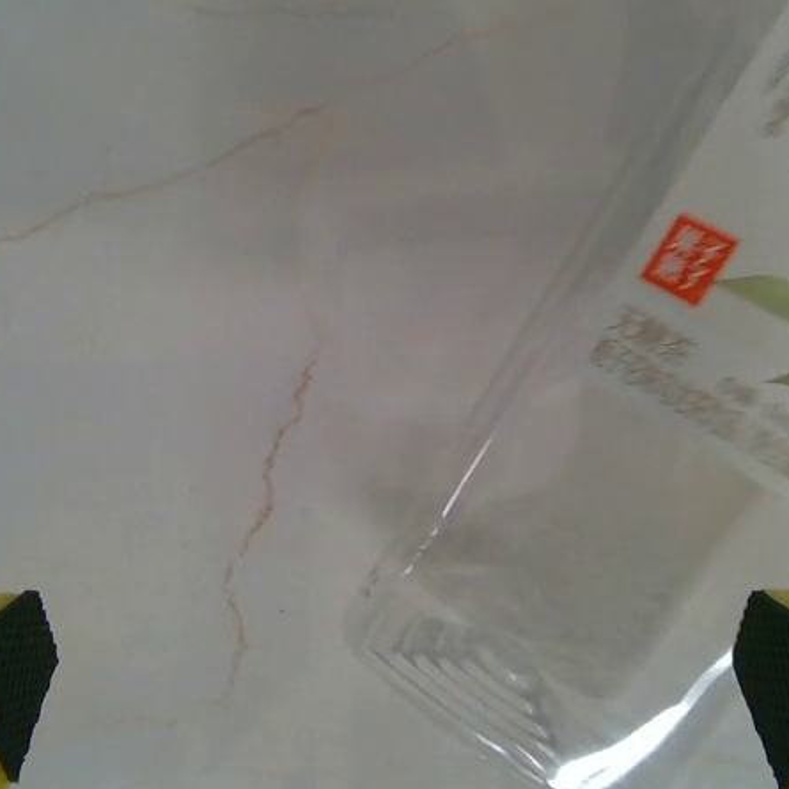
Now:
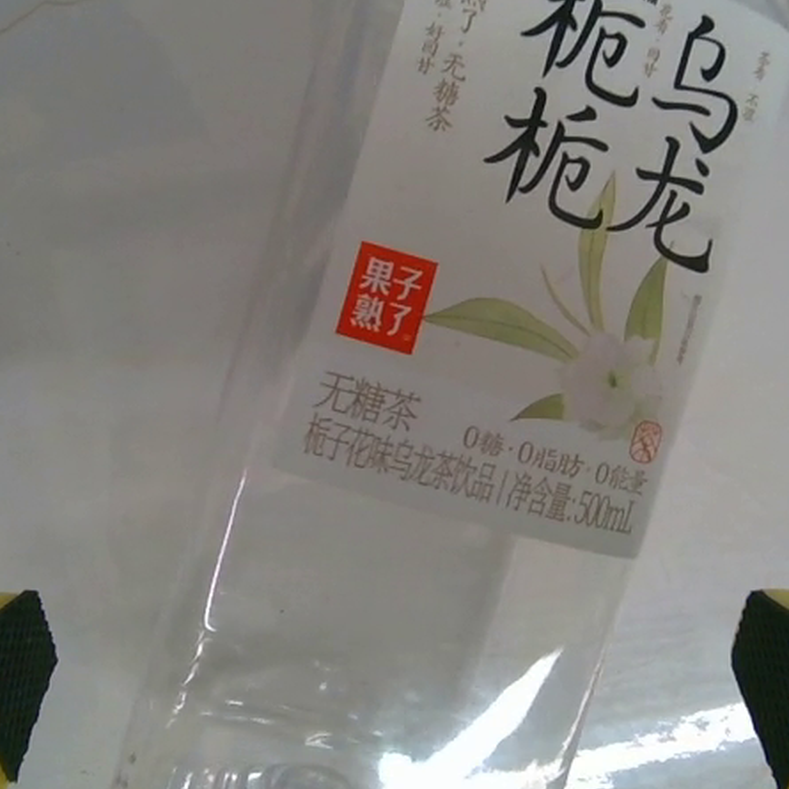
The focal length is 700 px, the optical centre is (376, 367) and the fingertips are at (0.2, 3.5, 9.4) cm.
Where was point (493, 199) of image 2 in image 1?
out of view
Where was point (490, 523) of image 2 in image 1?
[725, 460]
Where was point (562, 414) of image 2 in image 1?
out of view
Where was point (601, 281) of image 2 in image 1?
out of view
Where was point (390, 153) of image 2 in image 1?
[723, 150]
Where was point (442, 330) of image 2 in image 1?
[729, 294]
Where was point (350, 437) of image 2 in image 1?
[628, 358]
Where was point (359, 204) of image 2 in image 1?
[687, 183]
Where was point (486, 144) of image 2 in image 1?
out of view
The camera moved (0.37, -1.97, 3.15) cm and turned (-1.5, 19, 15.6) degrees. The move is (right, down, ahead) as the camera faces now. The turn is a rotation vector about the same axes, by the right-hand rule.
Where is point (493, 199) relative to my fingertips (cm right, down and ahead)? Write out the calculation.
Same point in image 1: out of view, so can't triangulate
Estimated depth ~ 9.1 cm
Right of the camera = (x - centre x) * depth / focal length = (493 - 376) * 9.1 / 700 = 1.5 cm
Down from the camera = (y - centre y) * depth / focal length = (199 - 367) * 9.1 / 700 = -2.2 cm
Offset = (right, down, depth) - fingertips = (1.5, -2.2, 9.1) - (0.2, 3.5, 9.4) = (1.3, -5.7, -0.3) cm
Between the fingers? no
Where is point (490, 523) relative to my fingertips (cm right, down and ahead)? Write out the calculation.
Same point in image 1: (725, 460)
Lens distortion: small
Without the rotation = (725, 460) rotated by (1.5, -19, -15.6) degrees = (478, 375)
Shift in y = 375 - 523 = -148 px
Pixels from centre = 375 - 367 = 8 px
Depth = (focal length * move down - pixels from centre * move ahead) / shift = (700 * (-1.97) - 8 * 3.15) / (-148) = (-1379 - 25.2) / (-148) = -1404.2 / (-148) = 9.5 cm
Right of the camera = (x - centre x) * depth / focal length = (490 - 376) * 9.5 / 700 = 1.5 cm
Down from the camera = (y - centre y) * depth / focal length = (523 - 367) * 9.5 / 700 = 2.1 cm
Offset = (right, down, depth) - fingertips = (1.5, 2.1, 9.5) - (0.2, 3.5, 9.4) = (1.3, -1.4, 0.1) cm
Between the fingers? maybe
